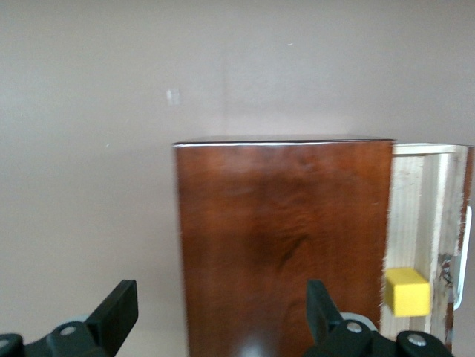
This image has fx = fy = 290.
depth at the block at (407, 291): 15.6 inches.
left/right shift for the box at (282, 238): 2.5 inches to the right.
offset from gripper axis to the block at (407, 291): 9.6 inches to the right and 4.4 inches down.
the box at (282, 238) forward offset from fingertips along the tool axis: 7.4 inches.
the drawer at (415, 216) horizontal side vs hand: Right.
